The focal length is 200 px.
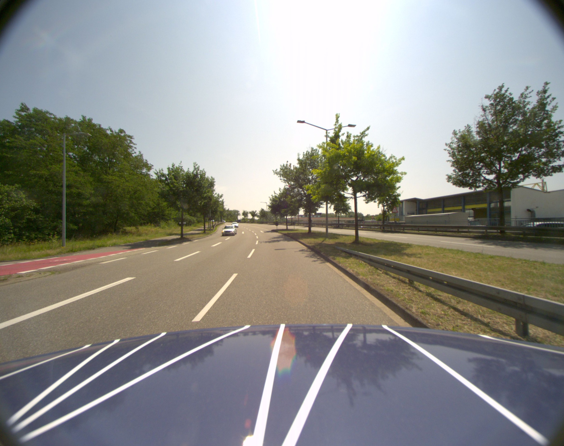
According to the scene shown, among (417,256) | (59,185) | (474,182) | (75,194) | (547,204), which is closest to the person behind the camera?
(417,256)

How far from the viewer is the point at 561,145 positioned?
38.7ft

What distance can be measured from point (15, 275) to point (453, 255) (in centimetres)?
1725

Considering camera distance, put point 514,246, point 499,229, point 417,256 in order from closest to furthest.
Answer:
1. point 417,256
2. point 514,246
3. point 499,229

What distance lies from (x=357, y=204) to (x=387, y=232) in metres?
12.8

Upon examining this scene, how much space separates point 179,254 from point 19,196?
15.2 metres

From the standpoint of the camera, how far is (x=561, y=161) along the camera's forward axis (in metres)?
11.7

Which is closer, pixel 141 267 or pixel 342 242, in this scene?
pixel 141 267

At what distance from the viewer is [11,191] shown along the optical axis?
1458cm

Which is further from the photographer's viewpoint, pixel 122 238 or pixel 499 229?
pixel 122 238

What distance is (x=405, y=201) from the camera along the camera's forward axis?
1479 inches

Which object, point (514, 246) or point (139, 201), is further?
point (139, 201)

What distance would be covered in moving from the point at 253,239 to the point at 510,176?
20.0m

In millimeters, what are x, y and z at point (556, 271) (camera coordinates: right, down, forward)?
(7048, 1200, 5108)

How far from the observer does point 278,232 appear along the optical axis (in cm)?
2880

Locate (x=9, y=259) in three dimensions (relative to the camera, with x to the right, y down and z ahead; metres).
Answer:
(-15.83, 1.96, 11.45)

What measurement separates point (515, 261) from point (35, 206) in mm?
29600

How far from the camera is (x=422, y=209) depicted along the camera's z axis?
1448 inches

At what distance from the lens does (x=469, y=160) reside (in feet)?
44.0

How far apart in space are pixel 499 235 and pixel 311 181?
48.8 ft

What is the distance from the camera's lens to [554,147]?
11.9m

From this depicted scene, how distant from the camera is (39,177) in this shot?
18.3m

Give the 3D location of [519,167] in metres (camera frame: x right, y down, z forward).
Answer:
(14.49, -3.54, 12.16)
